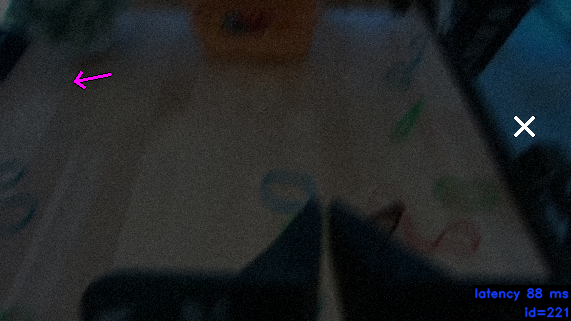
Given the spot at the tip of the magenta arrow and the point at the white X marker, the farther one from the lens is the point at the white X marker.
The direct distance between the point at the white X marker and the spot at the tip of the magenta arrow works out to 188.7 cm.
